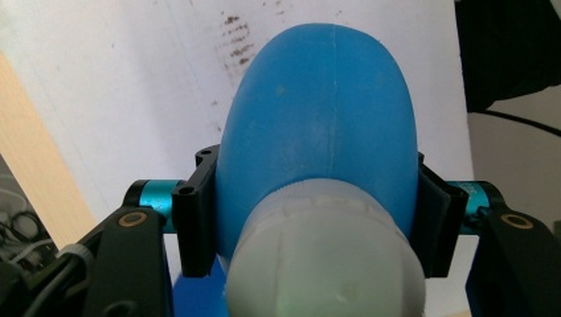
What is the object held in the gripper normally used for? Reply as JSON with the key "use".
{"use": "holding and dispensing a liquid"}

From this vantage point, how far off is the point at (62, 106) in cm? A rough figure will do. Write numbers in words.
Thirty-five centimetres

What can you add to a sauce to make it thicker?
Cornstarch or flour

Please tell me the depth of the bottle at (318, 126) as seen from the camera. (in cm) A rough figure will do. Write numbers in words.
Eight centimetres

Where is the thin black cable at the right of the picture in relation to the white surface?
The thin black cable is next to the white surface, on its right side.

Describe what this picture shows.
A black gripper with teal parts holds a blue bottle with a whitish cap above a marked white surface.

